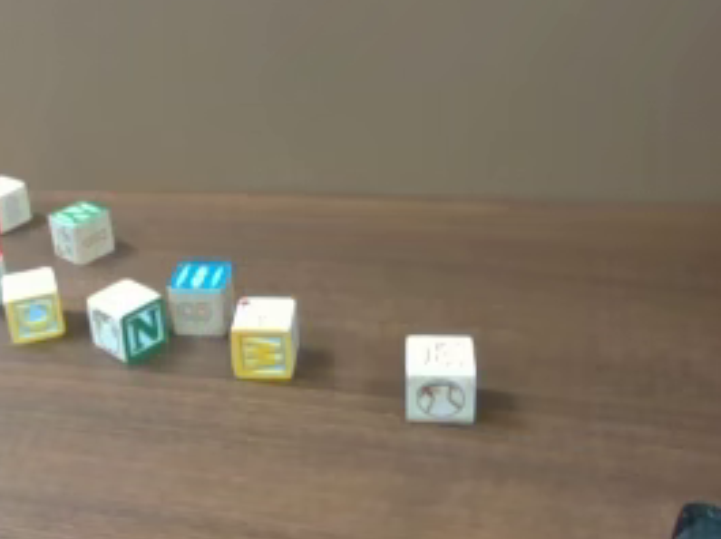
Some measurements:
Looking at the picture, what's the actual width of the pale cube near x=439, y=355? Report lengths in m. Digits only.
0.030
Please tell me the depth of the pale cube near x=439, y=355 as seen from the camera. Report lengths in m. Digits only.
0.398
